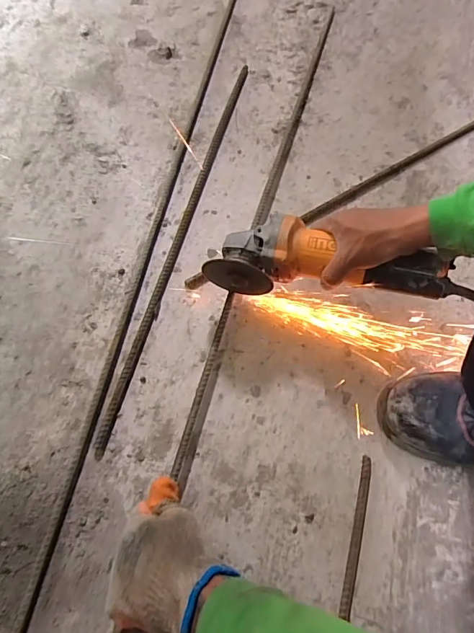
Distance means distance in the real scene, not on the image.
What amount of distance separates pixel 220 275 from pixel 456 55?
682 millimetres

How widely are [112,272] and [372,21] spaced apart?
723 millimetres

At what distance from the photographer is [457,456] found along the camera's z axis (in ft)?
1.540

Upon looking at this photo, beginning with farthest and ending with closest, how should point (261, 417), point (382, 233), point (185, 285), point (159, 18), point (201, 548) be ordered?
1. point (159, 18)
2. point (185, 285)
3. point (261, 417)
4. point (382, 233)
5. point (201, 548)

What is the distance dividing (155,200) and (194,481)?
40.5 cm

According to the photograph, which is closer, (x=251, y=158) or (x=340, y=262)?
(x=340, y=262)

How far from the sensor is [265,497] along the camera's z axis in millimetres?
482

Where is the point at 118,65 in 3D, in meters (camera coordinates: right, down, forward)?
(-0.212, -0.449, 0.761)

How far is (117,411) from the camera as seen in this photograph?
51.5 cm

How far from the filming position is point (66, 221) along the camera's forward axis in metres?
0.620

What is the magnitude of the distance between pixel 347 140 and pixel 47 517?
27.16 inches

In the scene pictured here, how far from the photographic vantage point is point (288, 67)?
775 mm

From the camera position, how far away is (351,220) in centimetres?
46.7

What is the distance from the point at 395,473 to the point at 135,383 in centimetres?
33.0

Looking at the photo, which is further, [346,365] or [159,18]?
[159,18]

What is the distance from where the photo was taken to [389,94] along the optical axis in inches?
29.85

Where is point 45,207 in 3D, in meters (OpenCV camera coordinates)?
(-0.285, -0.161, 0.631)

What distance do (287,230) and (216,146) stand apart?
276 mm

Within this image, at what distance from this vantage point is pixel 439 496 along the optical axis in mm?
490

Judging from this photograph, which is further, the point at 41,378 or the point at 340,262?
the point at 41,378

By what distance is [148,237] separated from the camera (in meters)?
0.616

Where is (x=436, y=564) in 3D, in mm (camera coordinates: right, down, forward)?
(217, 269, 461)

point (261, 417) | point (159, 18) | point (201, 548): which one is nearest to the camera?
point (201, 548)
